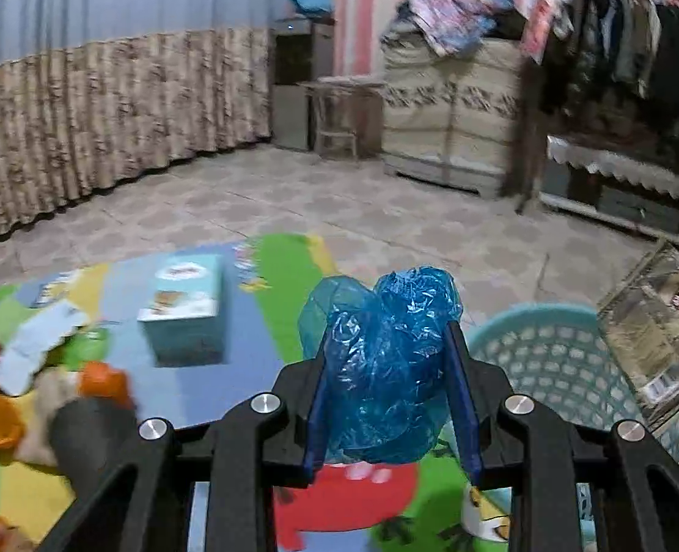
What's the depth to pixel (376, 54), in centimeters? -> 234.9 centimeters
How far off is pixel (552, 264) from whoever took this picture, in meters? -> 1.345 meters
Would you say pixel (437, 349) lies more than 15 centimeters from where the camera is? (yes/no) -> no
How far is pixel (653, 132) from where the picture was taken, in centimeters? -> 145.6 centimeters
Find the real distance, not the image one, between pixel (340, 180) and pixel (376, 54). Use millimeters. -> 1051 millimeters
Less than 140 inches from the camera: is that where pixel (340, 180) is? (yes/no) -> yes
